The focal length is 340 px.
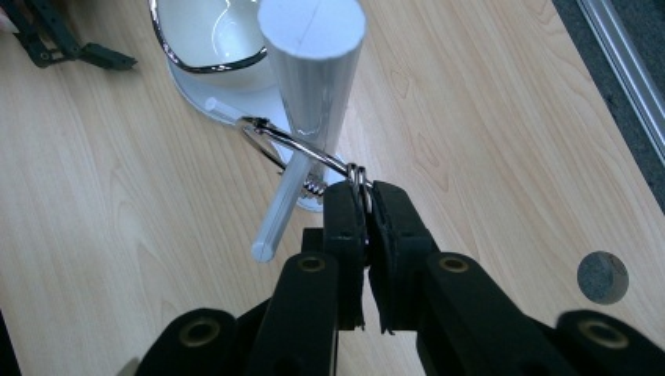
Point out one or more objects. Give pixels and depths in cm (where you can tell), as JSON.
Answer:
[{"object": "thin white rod", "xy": [284, 206], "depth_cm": 10.2}, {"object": "wire ring", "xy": [300, 149]}]

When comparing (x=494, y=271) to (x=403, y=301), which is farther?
(x=494, y=271)

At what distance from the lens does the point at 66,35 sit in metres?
0.277

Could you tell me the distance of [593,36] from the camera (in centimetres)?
101.0

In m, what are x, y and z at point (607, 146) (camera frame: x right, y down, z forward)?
(0.273, -0.041, 0.335)

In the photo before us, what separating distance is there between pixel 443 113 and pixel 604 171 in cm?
16.9

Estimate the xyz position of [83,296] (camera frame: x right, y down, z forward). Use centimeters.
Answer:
(-21.8, 9.6, 29.8)

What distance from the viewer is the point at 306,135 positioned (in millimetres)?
110

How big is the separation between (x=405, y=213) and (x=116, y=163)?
0.314 meters

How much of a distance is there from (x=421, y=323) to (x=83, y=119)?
1.176 ft

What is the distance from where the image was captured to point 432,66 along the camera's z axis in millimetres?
336

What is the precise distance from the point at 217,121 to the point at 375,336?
0.806 ft

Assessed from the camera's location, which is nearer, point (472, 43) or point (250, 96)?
point (250, 96)

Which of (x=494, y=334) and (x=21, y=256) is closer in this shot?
(x=494, y=334)

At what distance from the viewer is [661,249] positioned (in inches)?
12.84

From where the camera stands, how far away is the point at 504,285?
0.316m

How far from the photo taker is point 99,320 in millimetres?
296

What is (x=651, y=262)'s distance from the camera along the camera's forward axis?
324 mm
